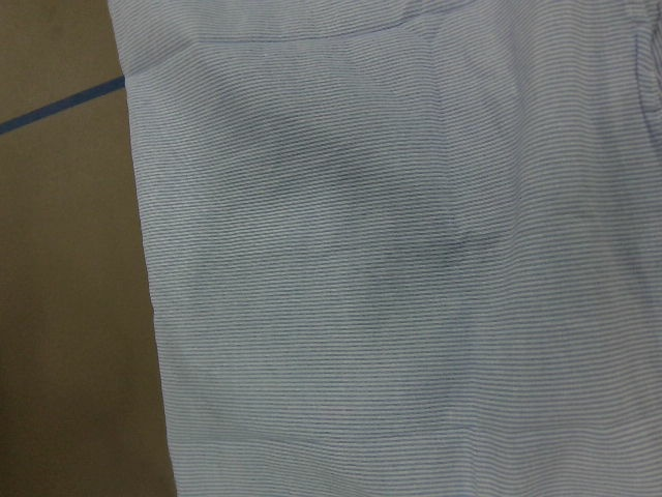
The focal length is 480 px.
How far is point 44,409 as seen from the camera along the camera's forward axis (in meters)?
0.391

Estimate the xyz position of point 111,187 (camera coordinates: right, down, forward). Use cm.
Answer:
(-17.6, -4.7, 38.1)

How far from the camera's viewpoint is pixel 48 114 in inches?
15.98

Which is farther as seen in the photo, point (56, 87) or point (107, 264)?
point (56, 87)

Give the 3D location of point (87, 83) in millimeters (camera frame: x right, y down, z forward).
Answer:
(-202, -135, 393)

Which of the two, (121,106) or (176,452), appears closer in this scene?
(176,452)

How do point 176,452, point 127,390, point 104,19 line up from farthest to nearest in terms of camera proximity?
point 104,19, point 127,390, point 176,452

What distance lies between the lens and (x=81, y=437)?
377 mm

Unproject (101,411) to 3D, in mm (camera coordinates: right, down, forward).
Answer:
(-179, 128, 372)

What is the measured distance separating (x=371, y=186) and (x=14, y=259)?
0.323 m

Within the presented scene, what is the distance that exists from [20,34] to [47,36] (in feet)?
0.109

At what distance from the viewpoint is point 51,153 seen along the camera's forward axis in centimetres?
40.3

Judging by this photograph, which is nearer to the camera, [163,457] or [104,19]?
[163,457]

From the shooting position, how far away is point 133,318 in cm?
36.7

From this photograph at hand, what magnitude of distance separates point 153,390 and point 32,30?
0.329 metres

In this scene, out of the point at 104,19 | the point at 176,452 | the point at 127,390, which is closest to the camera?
the point at 176,452

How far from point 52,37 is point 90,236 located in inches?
7.01

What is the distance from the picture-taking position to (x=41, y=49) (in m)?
0.411

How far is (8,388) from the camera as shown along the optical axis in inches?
15.96

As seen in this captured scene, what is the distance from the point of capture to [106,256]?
0.379 meters

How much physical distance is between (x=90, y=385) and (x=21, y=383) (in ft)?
0.246

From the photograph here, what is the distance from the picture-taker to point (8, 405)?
0.404 metres

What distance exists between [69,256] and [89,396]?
0.113 meters
